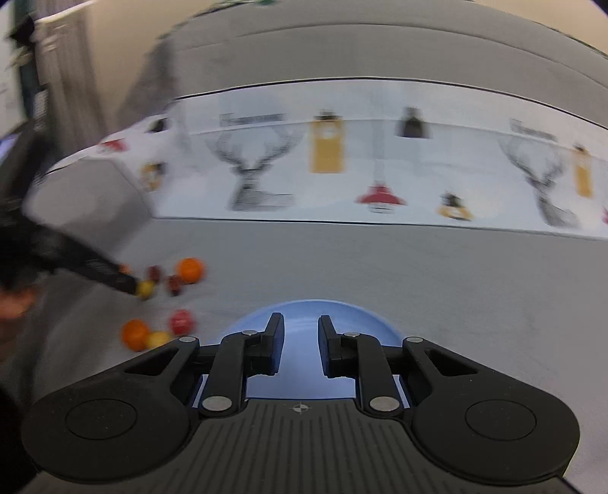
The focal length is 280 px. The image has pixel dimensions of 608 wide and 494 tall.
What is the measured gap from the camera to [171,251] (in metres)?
0.43

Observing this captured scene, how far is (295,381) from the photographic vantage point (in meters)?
0.25

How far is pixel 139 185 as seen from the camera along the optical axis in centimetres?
45.8

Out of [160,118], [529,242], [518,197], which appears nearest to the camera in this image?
[529,242]

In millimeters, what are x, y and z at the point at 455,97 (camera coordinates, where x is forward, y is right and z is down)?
(440, 305, -311)

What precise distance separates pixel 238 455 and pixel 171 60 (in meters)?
0.73

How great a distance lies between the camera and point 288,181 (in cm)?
53.3

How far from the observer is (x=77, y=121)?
66.4cm

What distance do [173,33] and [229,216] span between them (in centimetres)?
50.7

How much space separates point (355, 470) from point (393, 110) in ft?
1.86

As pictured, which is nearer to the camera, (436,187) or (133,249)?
(133,249)

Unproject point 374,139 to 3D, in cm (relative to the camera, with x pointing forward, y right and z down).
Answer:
(49.9, 13.8, -22.0)

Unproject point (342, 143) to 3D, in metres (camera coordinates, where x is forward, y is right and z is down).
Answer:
(0.514, 0.079, -0.214)

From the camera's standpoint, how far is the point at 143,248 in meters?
0.44

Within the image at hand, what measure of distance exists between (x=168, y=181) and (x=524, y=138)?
763 mm

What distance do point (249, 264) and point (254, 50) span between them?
449 millimetres

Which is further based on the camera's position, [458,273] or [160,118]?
[160,118]

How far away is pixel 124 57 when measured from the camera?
65.7 cm

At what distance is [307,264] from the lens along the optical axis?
384 mm

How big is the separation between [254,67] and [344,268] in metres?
0.45

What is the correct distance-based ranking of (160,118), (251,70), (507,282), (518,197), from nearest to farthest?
(507,282)
(518,197)
(251,70)
(160,118)

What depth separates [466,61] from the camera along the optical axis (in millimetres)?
406
